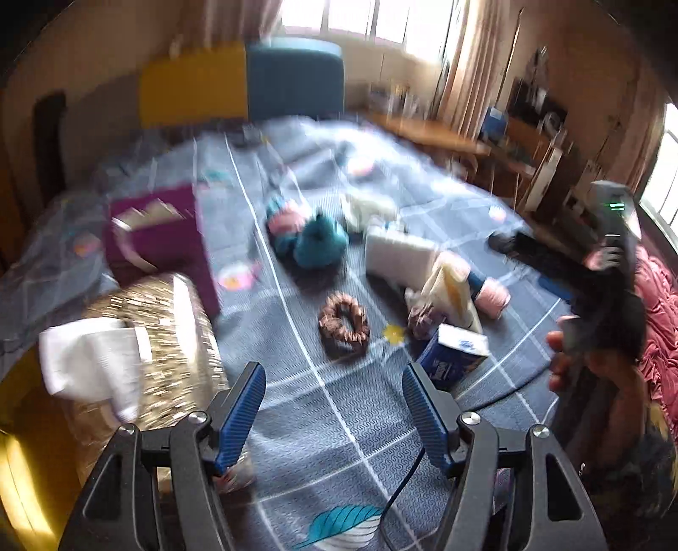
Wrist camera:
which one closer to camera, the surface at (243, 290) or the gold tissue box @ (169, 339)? the gold tissue box @ (169, 339)
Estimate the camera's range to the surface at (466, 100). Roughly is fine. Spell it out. one hundred two centimetres
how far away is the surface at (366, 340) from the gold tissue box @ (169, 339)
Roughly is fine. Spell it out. twenty centimetres
